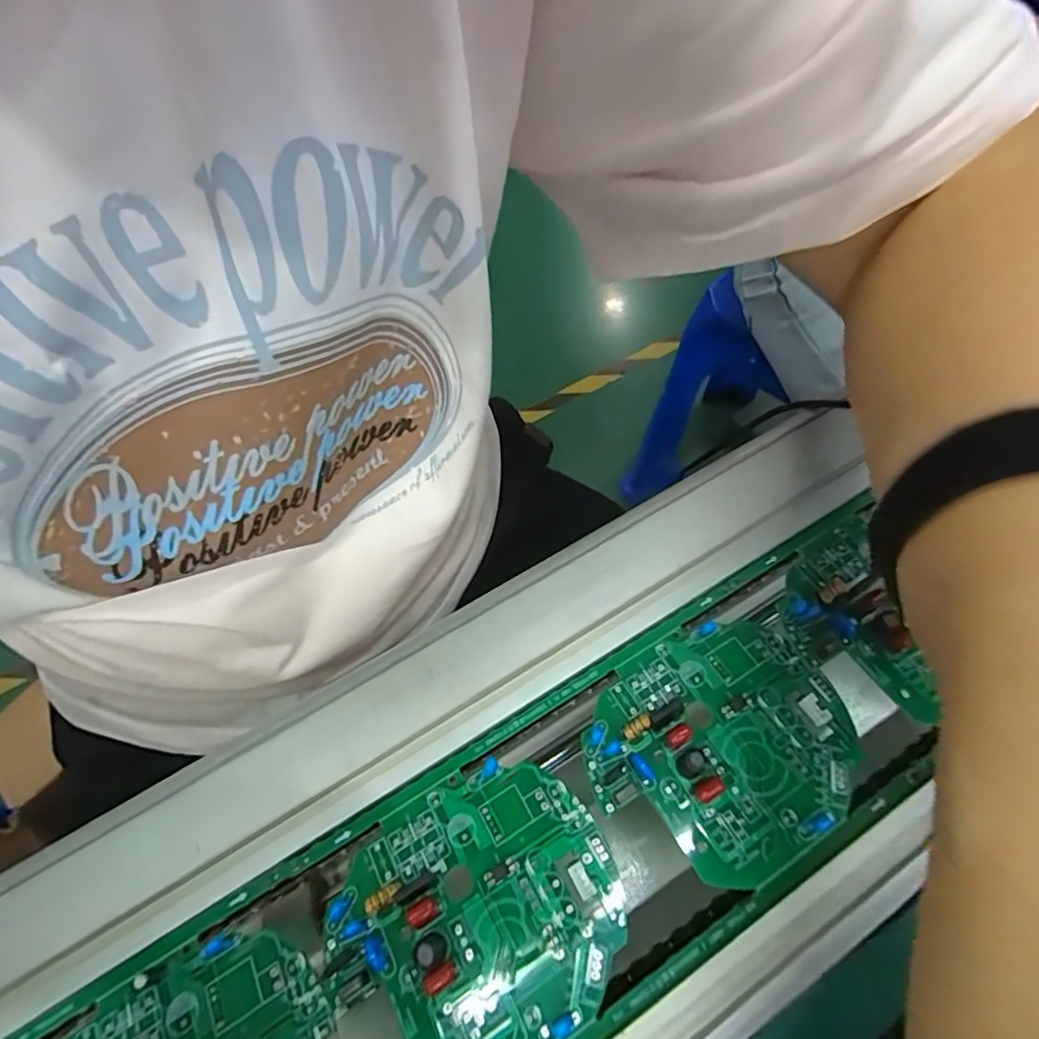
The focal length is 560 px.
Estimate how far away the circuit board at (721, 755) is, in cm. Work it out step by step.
Endpoints: (616, 670), (837, 825)
Real size ≈ 10.0 cm
Size in pixels = √((837 - 616)² + (825 - 670)²) = 270 px
Distance = focal length · real size / size in pixels = 560 · 10.0 / 270 = 20.7 cm
